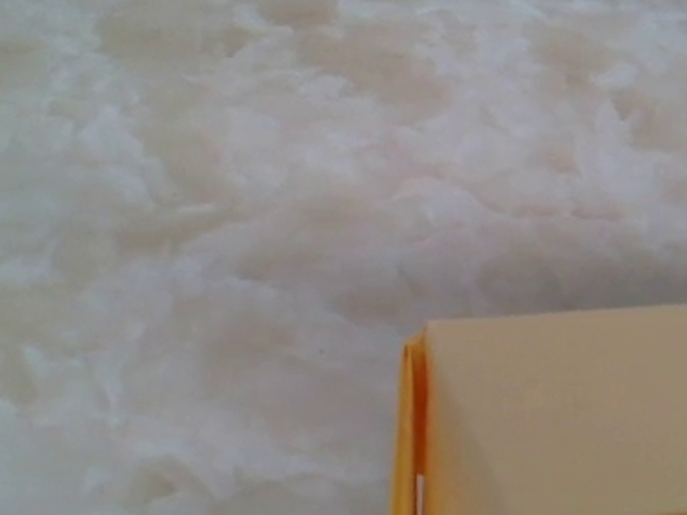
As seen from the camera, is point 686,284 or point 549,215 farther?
point 549,215

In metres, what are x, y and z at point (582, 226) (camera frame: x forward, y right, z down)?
(0.272, 0.091, -0.012)

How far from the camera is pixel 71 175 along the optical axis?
11.59 inches

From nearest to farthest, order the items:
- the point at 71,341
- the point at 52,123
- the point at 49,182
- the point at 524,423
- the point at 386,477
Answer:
1. the point at 524,423
2. the point at 386,477
3. the point at 71,341
4. the point at 49,182
5. the point at 52,123

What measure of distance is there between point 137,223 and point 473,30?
0.183 meters

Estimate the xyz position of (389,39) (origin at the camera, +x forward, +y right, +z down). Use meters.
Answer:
(0.346, 0.022, -0.101)

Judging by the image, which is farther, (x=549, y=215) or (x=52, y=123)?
(x=52, y=123)

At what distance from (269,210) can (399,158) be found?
57 mm

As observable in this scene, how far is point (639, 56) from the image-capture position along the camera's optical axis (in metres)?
0.338

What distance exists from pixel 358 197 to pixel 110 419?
0.120 m

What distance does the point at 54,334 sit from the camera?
248mm

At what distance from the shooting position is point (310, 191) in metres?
0.286

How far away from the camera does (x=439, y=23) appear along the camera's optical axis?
1.163 ft

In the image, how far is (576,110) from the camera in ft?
1.031

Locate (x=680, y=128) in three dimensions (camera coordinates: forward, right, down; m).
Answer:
(0.306, 0.147, -0.056)

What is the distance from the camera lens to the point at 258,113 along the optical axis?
0.315m

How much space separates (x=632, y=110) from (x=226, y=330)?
200 mm

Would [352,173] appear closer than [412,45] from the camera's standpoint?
Yes

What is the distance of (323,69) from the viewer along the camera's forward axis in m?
0.333

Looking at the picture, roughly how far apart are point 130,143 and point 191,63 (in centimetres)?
5.5

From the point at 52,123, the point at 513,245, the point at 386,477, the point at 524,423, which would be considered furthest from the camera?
the point at 52,123

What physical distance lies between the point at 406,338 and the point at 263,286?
0.176 ft

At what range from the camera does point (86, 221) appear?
27.9 cm
